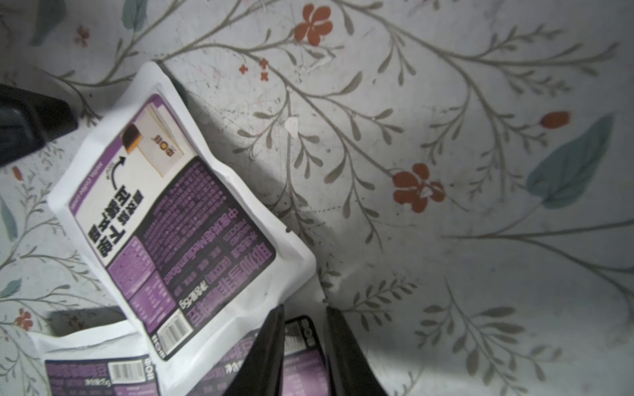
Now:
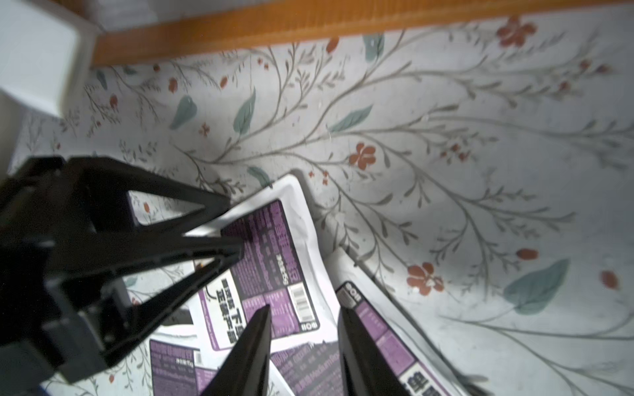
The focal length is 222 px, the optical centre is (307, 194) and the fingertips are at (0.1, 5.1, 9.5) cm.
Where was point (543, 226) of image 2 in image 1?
[574, 73]
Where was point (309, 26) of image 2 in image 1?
out of view
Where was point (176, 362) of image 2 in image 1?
[85, 385]
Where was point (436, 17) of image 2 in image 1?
out of view
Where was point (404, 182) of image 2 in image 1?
[375, 52]
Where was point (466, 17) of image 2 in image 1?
out of view
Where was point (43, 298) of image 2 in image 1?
out of view
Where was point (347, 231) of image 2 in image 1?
[303, 143]
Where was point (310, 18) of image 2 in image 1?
out of view
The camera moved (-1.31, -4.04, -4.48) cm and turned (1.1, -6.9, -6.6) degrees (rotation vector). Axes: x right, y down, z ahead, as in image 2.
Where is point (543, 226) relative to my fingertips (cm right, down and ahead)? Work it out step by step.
Match in image 1: (574, 73)
Lens distortion: small
Without the rotation = (574, 73) rotated by (-1.1, 6.9, 6.6) degrees = (663, 95)
Parallax in y = 95 - 226 = -131 px
Pixels from centre = 95 - 194 = -99 px
Depth = (focal length * move down - pixels from centre * move ahead) / parallax = (222 * (-4.04) - (-99) * (-4.48)) / (-131) = (-896.88 - 443.52) / (-131) = -1340.4 / (-131) = 10.2 cm
Right of the camera = (x - centre x) * depth / focal length = (543 - 307) * 10.2 / 222 = 10.8 cm
Down from the camera = (y - centre y) * depth / focal length = (226 - 194) * 10.2 / 222 = 1.5 cm
Offset = (right, down, depth) - fingertips = (10.8, 1.5, 10.2) - (0.1, 5.1, 9.5) = (10.7, -3.6, 0.7) cm
Would closing now pinch that exact spot? no
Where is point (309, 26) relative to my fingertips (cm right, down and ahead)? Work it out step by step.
Match in image 1: out of view, so can't triangulate
Estimated depth: about 11.9 cm
Right of the camera: about 0.1 cm
Down from the camera: about -8.4 cm
Offset = (right, down, depth) - fingertips = (0.1, -8.4, 11.9) - (0.1, 5.1, 9.5) = (0.0, -13.5, 2.4) cm
Would closing now pinch that exact spot? no
